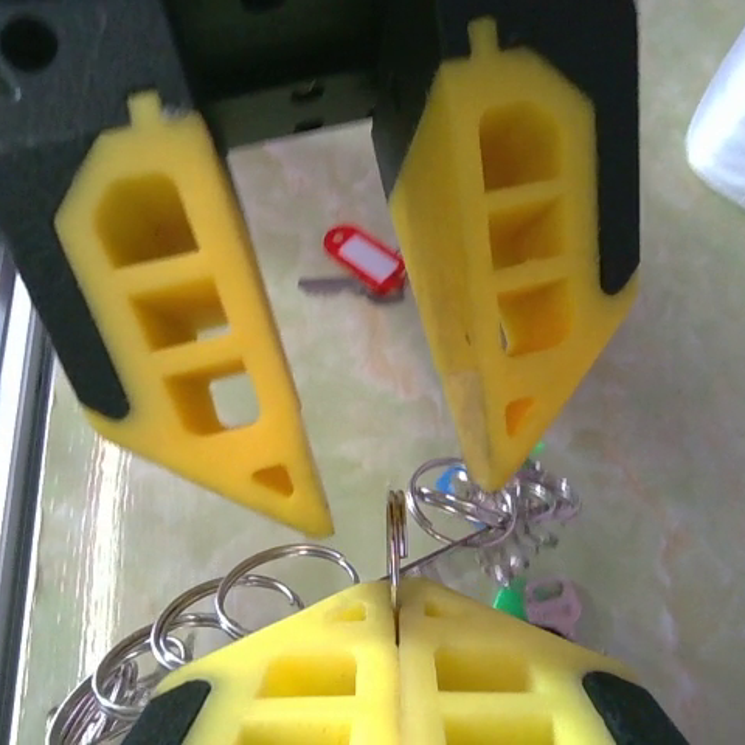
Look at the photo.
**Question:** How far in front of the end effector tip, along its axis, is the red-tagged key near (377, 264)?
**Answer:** 22.8 cm along the approach axis.

